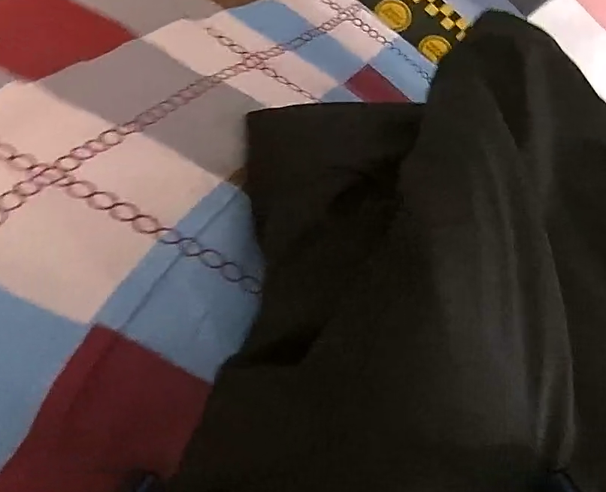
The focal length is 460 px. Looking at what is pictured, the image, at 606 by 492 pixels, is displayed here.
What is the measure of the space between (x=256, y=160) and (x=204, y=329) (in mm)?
78

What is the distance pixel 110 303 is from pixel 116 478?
0.045 meters

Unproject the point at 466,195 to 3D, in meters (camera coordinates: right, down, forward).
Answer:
(0.043, -0.015, 0.119)

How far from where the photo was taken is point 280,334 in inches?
4.75

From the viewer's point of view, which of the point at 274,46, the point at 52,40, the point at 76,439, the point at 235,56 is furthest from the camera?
the point at 274,46

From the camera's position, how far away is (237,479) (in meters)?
0.088

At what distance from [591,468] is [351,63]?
286 millimetres

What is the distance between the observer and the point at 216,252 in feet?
0.480

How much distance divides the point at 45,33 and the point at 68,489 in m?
0.173

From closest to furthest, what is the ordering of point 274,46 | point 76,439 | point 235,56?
point 76,439
point 235,56
point 274,46

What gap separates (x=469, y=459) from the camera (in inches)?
3.39

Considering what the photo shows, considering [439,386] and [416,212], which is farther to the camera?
[416,212]

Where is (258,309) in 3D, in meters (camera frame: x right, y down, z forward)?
(-0.013, 0.019, 0.135)

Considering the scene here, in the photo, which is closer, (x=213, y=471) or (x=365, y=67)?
(x=213, y=471)

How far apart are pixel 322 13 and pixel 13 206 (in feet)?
0.927

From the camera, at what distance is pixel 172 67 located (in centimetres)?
19.3

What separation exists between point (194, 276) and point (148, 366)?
0.034m

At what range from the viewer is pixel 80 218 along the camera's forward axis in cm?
12.4

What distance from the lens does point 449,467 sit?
84 mm

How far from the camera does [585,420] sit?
0.114 metres

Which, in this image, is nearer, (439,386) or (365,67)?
(439,386)

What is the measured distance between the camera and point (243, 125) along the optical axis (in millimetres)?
196

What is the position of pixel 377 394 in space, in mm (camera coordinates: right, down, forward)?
(15, 31, 92)
